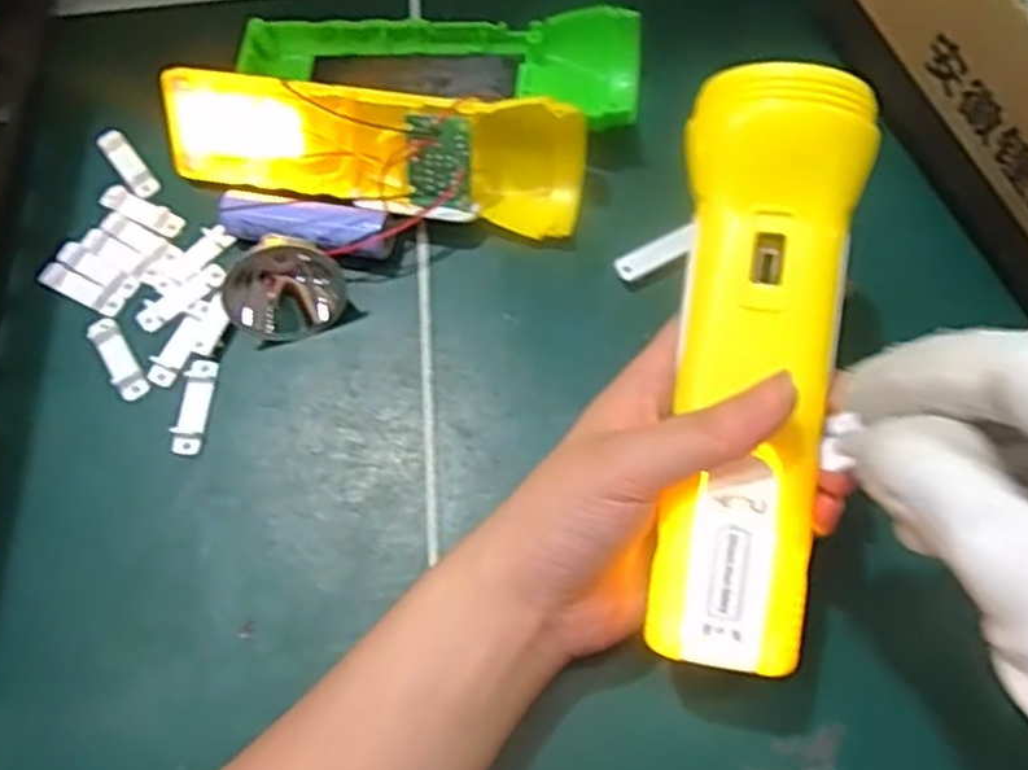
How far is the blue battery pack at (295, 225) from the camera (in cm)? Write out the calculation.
Endpoints: (217, 215), (394, 240)
Real span: about 7.0 cm
Span in the image = sqrt((394 - 217)^2 + (240 - 215)^2) = 179 px
Focal length: about 890 px
Distance = focal length * real span / span in the image = 890 * 7.0 / 179 = 34.8 cm
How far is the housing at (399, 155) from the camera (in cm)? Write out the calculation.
Endpoints: (168, 136), (585, 176)
Real span: about 16.3 cm
Span in the image = sqrt((585 - 168)^2 + (176 - 136)^2) = 419 px
Distance = focal length * real span / span in the image = 890 * 16.3 / 419 = 34.6 cm
